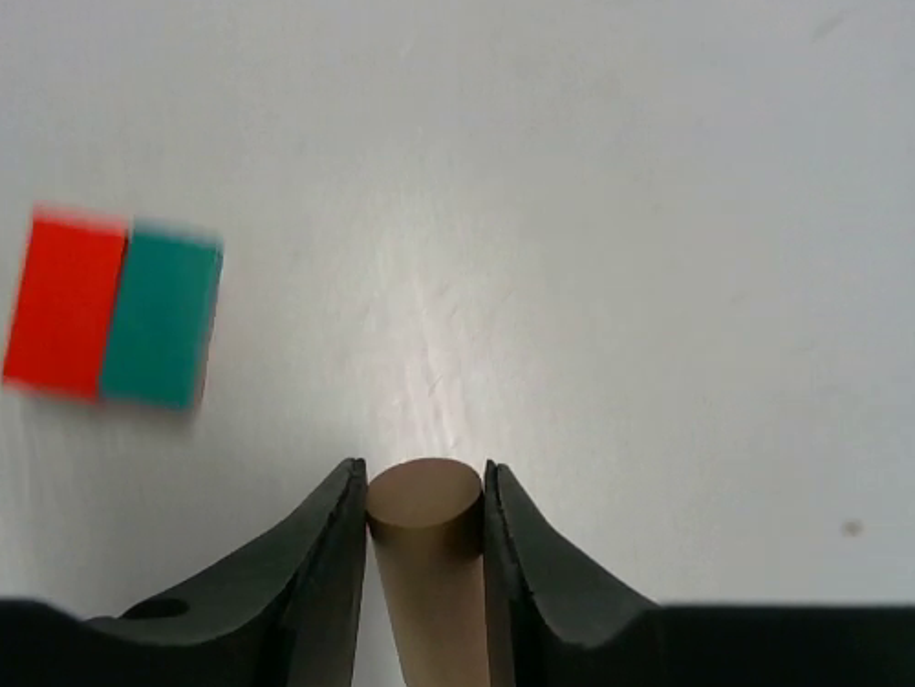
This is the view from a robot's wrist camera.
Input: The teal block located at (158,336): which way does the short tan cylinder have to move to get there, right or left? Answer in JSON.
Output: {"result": "left"}
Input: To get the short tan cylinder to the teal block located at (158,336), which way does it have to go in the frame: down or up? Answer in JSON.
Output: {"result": "up"}
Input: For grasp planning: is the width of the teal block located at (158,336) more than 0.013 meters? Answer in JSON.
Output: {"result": true}
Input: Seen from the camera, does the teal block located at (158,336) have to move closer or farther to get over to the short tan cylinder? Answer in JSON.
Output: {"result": "closer"}
